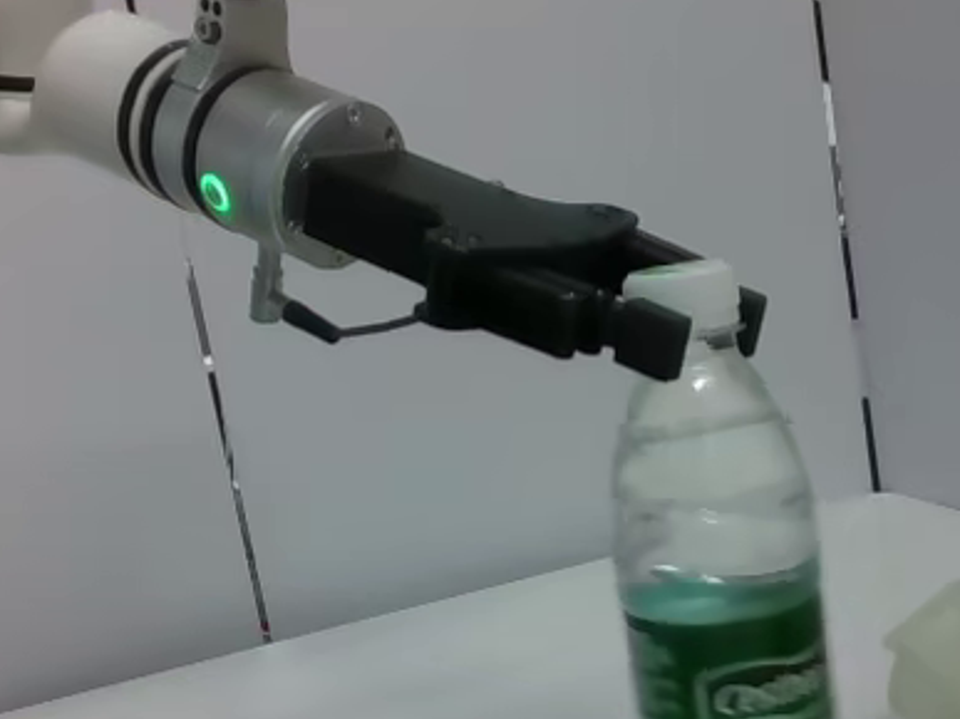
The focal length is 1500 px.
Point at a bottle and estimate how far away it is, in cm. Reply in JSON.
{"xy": [715, 539], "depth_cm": 44.1}
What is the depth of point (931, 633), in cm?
55.8
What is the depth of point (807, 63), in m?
0.957
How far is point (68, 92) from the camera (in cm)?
51.8
